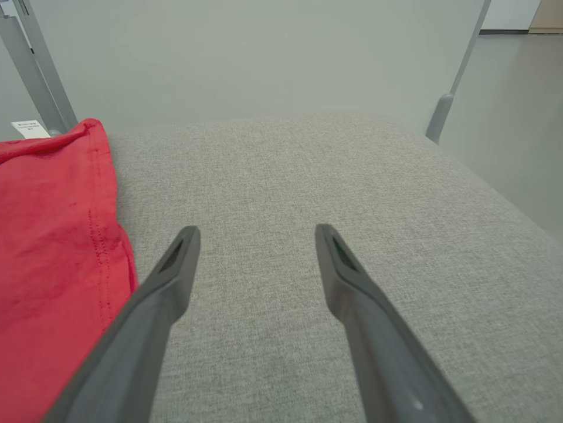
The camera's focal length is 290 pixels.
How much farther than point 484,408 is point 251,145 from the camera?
The gap is 6.7 inches.

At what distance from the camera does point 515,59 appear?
It's roughly 102.5 inches from the lens.

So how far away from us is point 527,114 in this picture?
69.1 inches from the camera.

